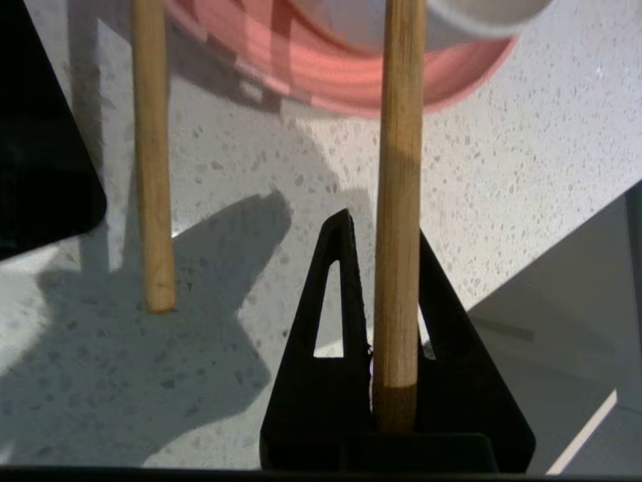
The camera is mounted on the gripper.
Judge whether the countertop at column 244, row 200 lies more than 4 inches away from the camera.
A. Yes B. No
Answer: A.
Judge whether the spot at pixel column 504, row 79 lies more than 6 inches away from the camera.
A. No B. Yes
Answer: B.
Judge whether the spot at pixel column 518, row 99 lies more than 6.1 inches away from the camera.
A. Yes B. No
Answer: A.
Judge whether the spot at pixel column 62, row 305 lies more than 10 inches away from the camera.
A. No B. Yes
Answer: A.
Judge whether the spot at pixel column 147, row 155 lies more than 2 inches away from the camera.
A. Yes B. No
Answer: A.
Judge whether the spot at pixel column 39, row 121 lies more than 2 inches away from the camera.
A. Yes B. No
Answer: A.
